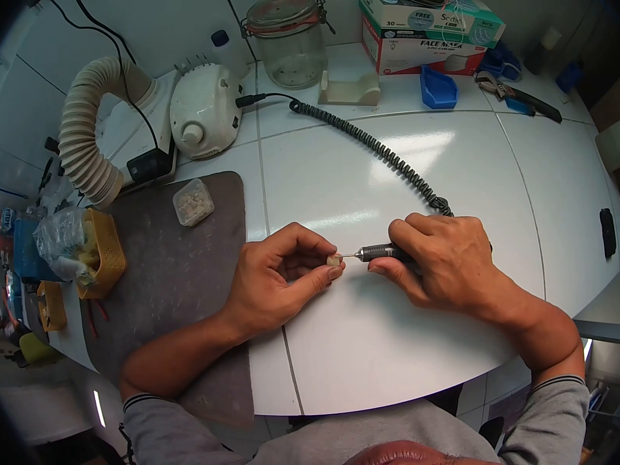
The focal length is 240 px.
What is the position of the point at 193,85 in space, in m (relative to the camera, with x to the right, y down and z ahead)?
(-0.180, -0.219, 0.277)

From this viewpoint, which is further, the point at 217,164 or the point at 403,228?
the point at 217,164

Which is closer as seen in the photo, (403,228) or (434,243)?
(434,243)

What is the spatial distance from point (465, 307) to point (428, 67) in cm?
36.4

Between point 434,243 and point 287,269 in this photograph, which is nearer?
point 434,243

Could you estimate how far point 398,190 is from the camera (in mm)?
286

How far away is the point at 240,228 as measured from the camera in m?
0.306

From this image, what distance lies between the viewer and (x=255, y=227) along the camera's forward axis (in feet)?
0.997

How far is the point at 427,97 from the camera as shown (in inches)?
11.29

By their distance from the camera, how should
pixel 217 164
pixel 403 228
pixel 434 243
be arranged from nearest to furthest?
pixel 434 243 < pixel 403 228 < pixel 217 164

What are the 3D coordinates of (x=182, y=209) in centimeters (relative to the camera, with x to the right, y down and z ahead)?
(-18.6, -3.2, 31.1)

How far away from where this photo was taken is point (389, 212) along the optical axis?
288 mm

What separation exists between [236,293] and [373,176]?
21.5 cm

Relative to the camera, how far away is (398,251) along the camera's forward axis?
233mm

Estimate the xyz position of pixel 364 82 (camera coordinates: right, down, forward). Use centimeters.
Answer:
(8.0, -22.8, 30.3)

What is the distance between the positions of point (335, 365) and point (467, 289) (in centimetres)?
18.0

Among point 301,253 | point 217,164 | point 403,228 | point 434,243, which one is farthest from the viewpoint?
point 217,164

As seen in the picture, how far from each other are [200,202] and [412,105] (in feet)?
1.138

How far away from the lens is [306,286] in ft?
0.769

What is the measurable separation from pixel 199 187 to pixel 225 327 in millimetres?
198

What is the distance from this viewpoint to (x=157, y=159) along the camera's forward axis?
28.3cm

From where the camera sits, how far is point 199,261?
0.307m

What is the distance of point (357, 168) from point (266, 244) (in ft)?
0.523
